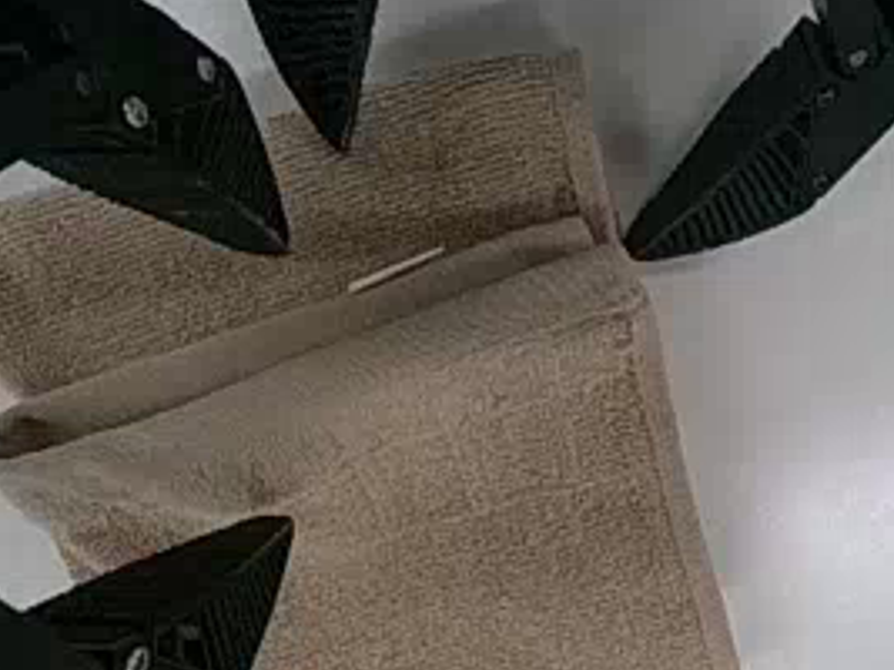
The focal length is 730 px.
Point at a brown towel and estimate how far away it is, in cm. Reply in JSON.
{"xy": [430, 413], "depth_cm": 22.0}
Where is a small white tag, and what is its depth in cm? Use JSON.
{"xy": [423, 259], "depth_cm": 22.4}
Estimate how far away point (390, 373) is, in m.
0.211
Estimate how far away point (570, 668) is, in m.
0.250
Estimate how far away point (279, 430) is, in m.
0.216
